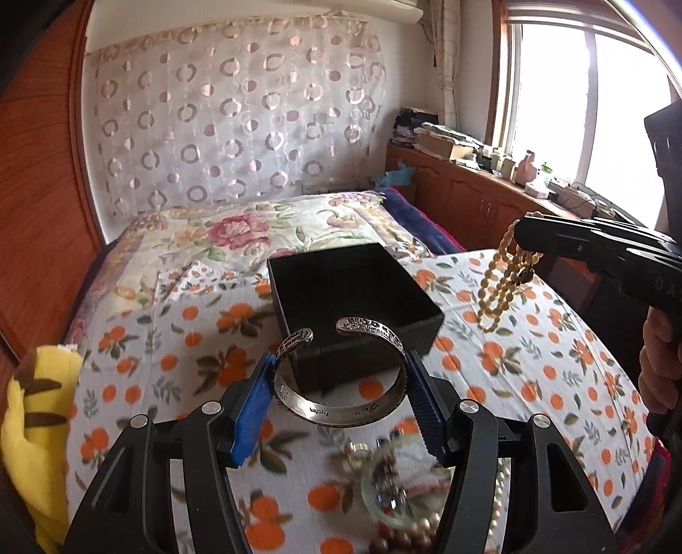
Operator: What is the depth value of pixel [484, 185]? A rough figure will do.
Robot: 128 cm.
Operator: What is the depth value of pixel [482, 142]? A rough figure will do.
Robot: 154 cm.
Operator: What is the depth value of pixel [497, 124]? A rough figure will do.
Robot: 139 cm.
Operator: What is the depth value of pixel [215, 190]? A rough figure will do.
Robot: 174 cm.
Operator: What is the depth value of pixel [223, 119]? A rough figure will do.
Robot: 143 cm.
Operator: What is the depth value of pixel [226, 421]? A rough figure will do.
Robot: 7 cm.
